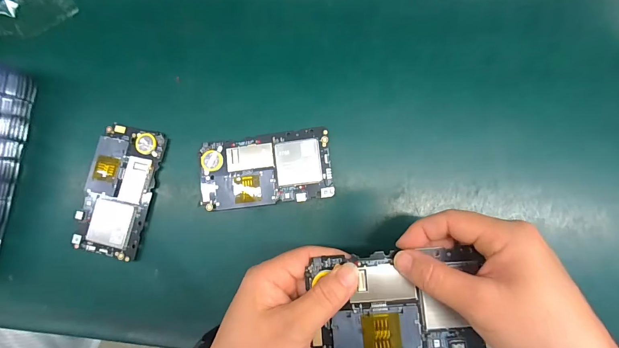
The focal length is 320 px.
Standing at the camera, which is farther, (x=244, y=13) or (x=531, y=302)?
(x=244, y=13)

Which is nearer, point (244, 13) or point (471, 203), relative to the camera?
point (471, 203)

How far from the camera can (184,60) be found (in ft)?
1.09

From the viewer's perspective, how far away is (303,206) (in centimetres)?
29.6

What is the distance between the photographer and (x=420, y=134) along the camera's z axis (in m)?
0.30

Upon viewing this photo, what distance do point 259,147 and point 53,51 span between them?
251 millimetres

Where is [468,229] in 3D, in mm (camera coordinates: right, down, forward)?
(96, 33, 194)

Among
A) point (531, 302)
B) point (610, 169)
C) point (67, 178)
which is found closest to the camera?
point (531, 302)

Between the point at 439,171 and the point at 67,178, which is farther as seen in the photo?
the point at 67,178

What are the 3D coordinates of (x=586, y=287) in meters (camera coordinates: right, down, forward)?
(0.235, 0.097, 0.272)

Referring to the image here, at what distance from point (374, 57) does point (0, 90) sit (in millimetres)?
359

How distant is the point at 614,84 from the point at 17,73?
573 mm

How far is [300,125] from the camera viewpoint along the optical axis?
12.27 inches

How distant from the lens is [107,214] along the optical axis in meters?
0.31

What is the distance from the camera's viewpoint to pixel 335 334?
210 mm

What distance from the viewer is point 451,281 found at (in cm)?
18.5

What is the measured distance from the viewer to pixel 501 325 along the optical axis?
167 mm

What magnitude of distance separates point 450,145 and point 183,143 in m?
0.26

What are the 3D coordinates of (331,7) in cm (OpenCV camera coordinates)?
(2.2, -16.6, 32.1)

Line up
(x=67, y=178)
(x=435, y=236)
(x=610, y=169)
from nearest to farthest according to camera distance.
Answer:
(x=435, y=236)
(x=610, y=169)
(x=67, y=178)

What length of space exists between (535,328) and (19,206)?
0.45m

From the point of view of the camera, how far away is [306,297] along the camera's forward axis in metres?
0.20

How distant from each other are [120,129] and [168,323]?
195mm
